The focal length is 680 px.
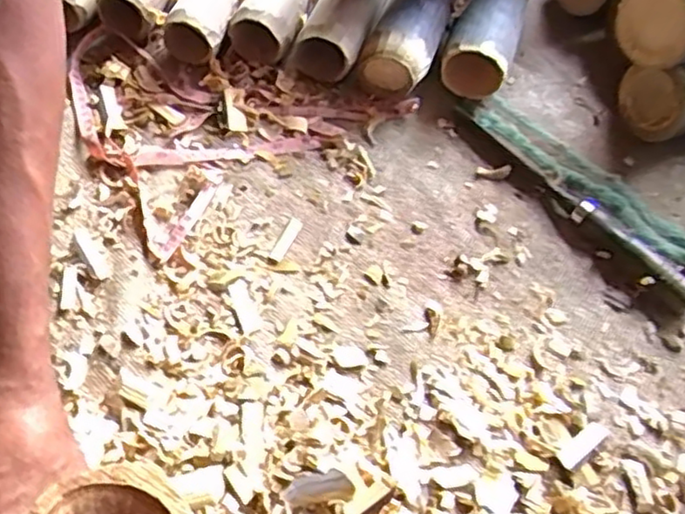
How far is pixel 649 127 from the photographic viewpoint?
63.1 cm

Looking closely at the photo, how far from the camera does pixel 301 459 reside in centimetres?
45.8

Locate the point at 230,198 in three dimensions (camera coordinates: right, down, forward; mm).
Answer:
(-92, -48, 547)

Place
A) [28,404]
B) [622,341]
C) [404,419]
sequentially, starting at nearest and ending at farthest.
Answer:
[28,404]
[404,419]
[622,341]

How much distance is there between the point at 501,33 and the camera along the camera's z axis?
0.597 meters

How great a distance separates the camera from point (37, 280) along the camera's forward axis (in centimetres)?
32.5

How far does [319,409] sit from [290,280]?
0.329 feet

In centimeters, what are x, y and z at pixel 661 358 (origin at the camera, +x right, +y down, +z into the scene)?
(23.5, 7.3, 54.0)

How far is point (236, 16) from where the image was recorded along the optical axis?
57.3 centimetres

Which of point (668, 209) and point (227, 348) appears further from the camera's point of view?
point (668, 209)

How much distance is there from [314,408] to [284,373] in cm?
3.3

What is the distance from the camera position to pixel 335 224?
55.0 cm

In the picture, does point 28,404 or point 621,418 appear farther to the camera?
point 621,418

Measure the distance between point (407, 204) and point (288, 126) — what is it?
0.124 m

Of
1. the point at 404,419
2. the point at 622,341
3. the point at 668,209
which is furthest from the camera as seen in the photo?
the point at 668,209

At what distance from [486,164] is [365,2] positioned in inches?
7.18

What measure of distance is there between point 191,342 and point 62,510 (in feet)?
1.032

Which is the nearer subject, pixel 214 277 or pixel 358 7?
pixel 214 277

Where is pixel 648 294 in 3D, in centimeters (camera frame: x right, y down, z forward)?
(23.4, 2.6, 55.4)

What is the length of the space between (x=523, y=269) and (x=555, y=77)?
22.5 cm

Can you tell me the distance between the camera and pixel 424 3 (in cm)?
59.0

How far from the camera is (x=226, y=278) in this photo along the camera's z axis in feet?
1.677

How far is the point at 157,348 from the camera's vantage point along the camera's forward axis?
1.564 ft
